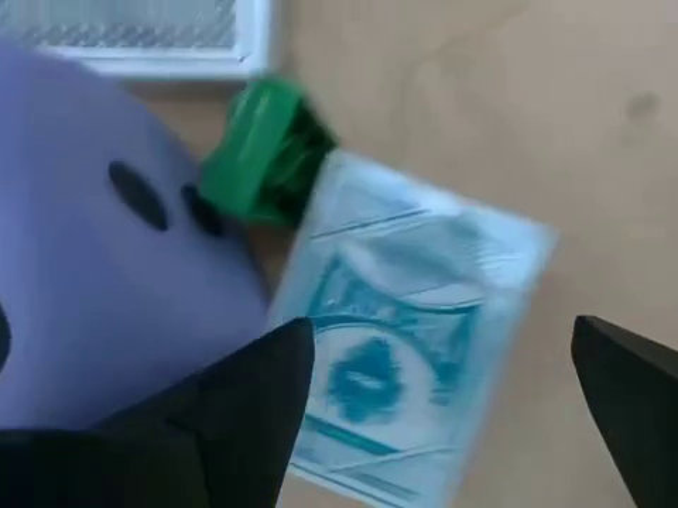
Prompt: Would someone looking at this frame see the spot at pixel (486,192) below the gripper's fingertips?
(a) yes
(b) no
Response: b

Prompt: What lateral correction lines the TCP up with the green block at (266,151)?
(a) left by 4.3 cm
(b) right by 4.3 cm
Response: a

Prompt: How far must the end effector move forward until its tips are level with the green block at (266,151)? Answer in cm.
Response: 2.0 cm

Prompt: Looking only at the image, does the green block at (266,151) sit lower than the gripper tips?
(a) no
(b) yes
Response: a

